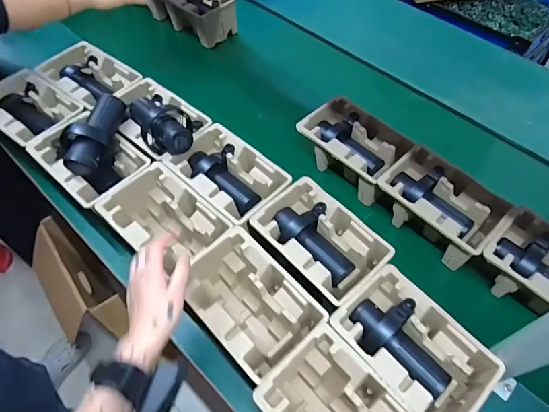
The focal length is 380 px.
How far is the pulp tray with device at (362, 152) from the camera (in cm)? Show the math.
Endpoints: (306, 116), (385, 171)
Real span: about 21.2 cm
Span in pixels = sqrt((385 - 306)^2 + (171 - 116)^2) = 96 px
Depth = focal length * real span / span in pixels = 380 * 21.2 / 96 = 83.9 cm
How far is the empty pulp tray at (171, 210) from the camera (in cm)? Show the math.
Endpoints: (127, 182), (199, 253)
Real span: about 19.0 cm
Span in pixels = sqrt((199 - 127)^2 + (253 - 182)^2) = 101 px
Depth = focal length * real span / span in pixels = 380 * 19.0 / 101 = 71.5 cm
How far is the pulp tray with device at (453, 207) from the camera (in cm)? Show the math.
Endpoints: (385, 172), (487, 242)
Real span: about 24.4 cm
Span in pixels = sqrt((487 - 385)^2 + (242 - 172)^2) = 124 px
Depth = focal length * real span / span in pixels = 380 * 24.4 / 124 = 74.8 cm
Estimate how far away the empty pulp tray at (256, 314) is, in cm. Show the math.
Endpoints: (201, 253), (292, 349)
Real span: about 22.4 cm
Span in pixels = sqrt((292 - 201)^2 + (349 - 253)^2) = 132 px
Depth = focal length * real span / span in pixels = 380 * 22.4 / 132 = 64.5 cm
